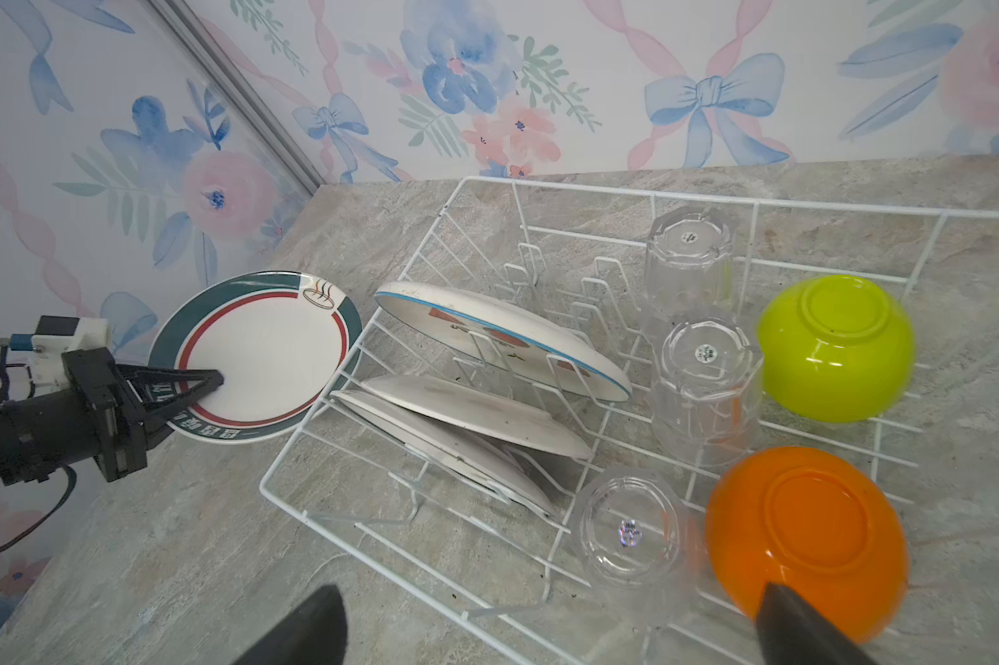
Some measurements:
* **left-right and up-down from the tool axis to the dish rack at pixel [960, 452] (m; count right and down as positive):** (+0.29, +0.11)
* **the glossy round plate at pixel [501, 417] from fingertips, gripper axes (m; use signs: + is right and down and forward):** (-0.03, +0.06, +0.16)
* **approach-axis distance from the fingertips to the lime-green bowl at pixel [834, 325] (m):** 0.21
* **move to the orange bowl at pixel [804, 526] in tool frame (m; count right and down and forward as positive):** (+0.14, +0.10, +0.12)
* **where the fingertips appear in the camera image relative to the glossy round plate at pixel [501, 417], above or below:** below
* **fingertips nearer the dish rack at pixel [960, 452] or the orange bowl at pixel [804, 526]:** orange bowl
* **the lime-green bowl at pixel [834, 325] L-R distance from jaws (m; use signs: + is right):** +0.20
